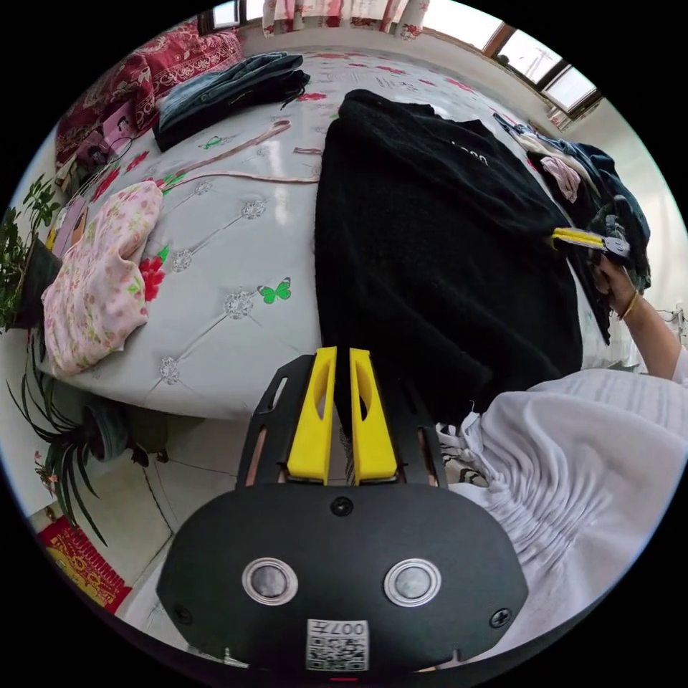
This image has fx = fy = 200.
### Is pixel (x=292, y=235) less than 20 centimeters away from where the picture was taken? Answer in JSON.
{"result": false}

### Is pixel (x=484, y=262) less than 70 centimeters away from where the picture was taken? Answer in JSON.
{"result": true}

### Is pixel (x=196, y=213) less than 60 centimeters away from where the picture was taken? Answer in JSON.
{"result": true}

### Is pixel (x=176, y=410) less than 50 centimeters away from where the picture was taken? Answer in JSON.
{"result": true}

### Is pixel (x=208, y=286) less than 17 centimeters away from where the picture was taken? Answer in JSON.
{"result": false}

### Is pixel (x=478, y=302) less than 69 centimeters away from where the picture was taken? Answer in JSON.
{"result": true}

